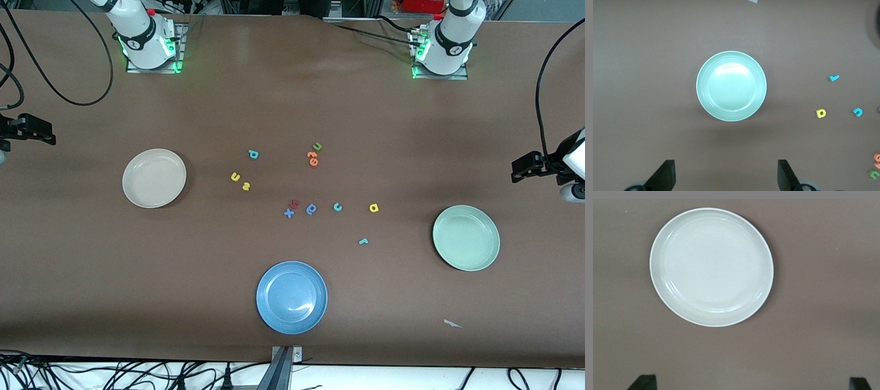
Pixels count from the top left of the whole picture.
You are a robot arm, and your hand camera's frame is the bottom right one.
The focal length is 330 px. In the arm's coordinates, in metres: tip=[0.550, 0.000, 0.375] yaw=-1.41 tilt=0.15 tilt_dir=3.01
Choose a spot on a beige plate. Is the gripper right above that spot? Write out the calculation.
Beige plate: at (712, 267)
Where the gripper would land: (777, 243)
Gap right in the image ≈ -0.109 m
Gap up in the image ≈ -0.038 m
Image right, in the arm's axes = (cos(yaw), sin(yaw)) = (cos(-1.41), sin(-1.41)) = (0.160, -0.987)
Image up, in the arm's axes = (-sin(yaw), cos(yaw)) = (0.987, 0.160)
Move = gap right × image right + gap up × image up = -0.109 × (0.160, -0.987) + (-0.038) × (0.987, 0.160) = (-0.055, 0.102) m
Goal = tip + move = (0.550, 0.000) + (-0.055, 0.102) = (0.495, 0.102) m
Length of the move = √((-0.055)² + 0.102²) = 0.116 m
Lined up (within 0.02 m)? 0.116 ≥ 0.02, so no
